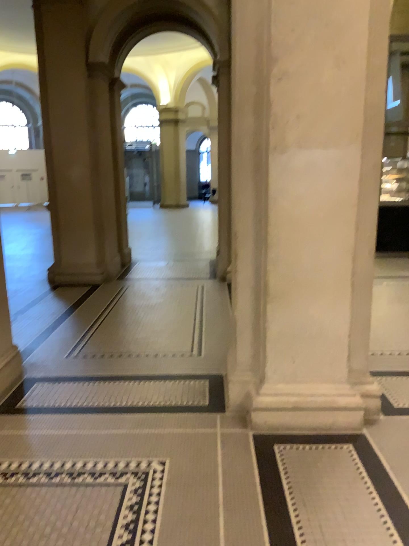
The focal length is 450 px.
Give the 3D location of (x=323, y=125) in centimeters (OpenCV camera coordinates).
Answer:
(69, -81, 262)

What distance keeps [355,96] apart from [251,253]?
109cm

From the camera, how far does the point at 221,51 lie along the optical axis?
9.43 ft

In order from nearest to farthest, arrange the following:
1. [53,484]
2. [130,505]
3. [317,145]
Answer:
[130,505], [53,484], [317,145]

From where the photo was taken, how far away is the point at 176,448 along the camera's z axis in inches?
106

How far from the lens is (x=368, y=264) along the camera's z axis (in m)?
2.97

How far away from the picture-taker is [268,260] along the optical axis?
280 cm

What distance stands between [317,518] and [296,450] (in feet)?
1.78

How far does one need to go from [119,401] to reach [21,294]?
90.5 inches

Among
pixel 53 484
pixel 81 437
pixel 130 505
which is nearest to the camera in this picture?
pixel 130 505

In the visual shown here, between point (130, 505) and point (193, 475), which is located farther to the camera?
point (193, 475)

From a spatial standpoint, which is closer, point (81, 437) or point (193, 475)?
point (193, 475)

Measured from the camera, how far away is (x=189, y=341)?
4.38 meters

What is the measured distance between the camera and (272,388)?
2.93 m

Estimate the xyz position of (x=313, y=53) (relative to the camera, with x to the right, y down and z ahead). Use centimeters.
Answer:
(61, -119, 253)

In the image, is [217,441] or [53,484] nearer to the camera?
[53,484]

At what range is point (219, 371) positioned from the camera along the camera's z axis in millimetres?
3760

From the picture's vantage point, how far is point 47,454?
266cm

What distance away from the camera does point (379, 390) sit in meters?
3.26

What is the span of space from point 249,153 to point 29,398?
2326mm

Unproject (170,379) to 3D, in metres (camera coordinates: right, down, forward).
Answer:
(-0.26, 0.89, 3.58)

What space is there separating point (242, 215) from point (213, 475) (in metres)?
1.50

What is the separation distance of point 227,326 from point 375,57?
9.33 ft
